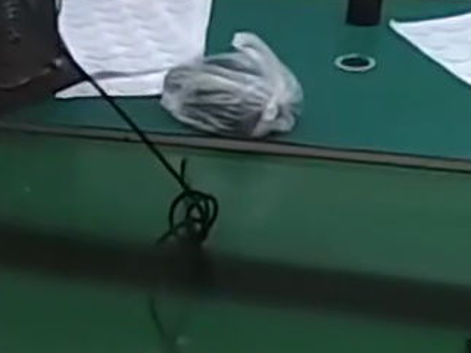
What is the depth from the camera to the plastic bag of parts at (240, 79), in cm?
83.2
